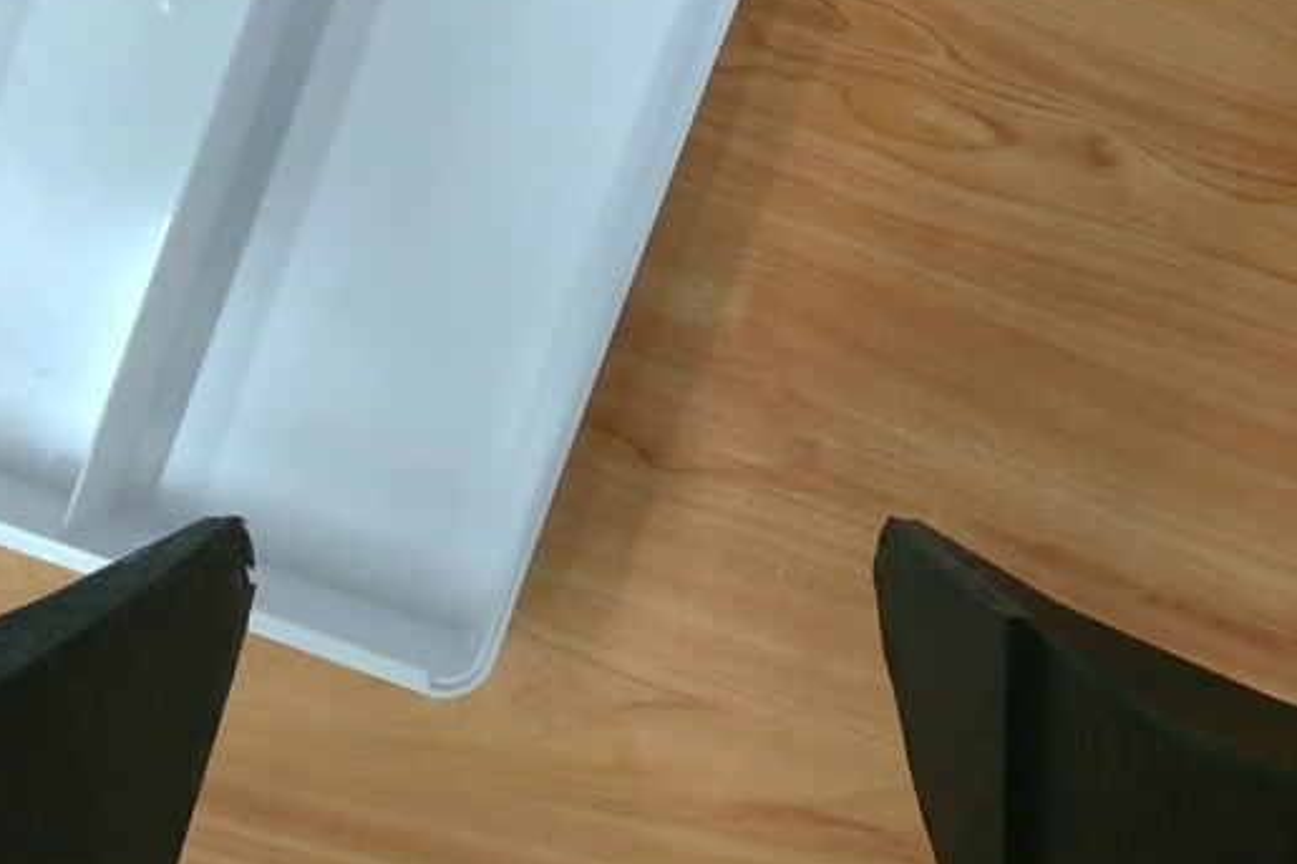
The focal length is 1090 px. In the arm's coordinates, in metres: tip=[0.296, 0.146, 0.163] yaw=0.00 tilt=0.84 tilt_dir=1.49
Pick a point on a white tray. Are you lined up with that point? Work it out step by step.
White tray: at (119, 124)
Spot straight below the gripper: (538, 472)
Error right in the image: about -0.107 m
Error up in the image: about 0.087 m
Image right, in the arm's axes = (cos(yaw), sin(yaw)) = (cos(0.00), sin(0.00)) = (1.000, 0.000)
Image up, in the arm's axes = (-sin(yaw), cos(yaw)) = (0.000, 1.000)
Move = error right * image right + error up * image up = -0.107 * (1.000, 0.000) + 0.087 * (0.000, 1.000) = (-0.107, 0.087) m
New position = tip + move = (0.296, 0.146) + (-0.107, 0.087) = (0.189, 0.233) m
Length of the move = sqrt((-0.107)^2 + 0.087^2) = 0.138 m
Lined up (within 0.02 m)? 0.138 >= 0.02, so no
